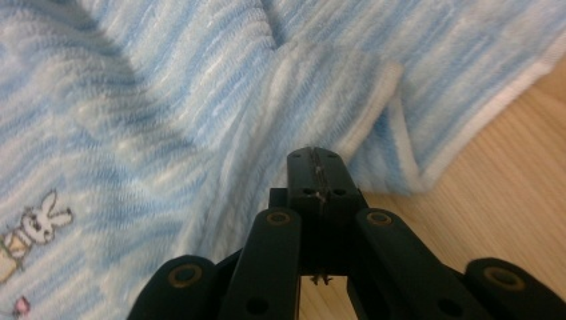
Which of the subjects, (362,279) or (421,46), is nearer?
(362,279)

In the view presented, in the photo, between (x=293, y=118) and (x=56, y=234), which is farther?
(x=56, y=234)

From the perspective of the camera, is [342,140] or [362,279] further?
[342,140]

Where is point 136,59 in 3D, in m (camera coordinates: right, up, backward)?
(-0.077, 0.053, -0.153)

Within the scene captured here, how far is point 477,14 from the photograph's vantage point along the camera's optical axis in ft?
0.451

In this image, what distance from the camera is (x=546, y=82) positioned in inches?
5.32

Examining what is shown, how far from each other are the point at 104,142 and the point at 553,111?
0.214 metres

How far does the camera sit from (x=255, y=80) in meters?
0.132

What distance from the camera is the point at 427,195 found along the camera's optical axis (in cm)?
13.9

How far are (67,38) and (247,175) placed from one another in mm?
121

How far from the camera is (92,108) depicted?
140 millimetres

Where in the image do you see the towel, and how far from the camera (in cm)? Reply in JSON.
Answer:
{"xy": [167, 100], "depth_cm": 15.0}

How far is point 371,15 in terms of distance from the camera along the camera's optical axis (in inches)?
5.50

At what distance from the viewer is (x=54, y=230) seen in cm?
15.2

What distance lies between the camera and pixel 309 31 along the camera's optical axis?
140 millimetres

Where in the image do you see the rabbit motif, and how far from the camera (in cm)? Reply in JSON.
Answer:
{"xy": [40, 223], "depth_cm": 15.3}

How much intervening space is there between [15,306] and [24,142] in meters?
0.088

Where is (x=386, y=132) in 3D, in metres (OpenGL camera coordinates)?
(0.046, 0.012, -0.128)

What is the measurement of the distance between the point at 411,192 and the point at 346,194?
0.244 feet
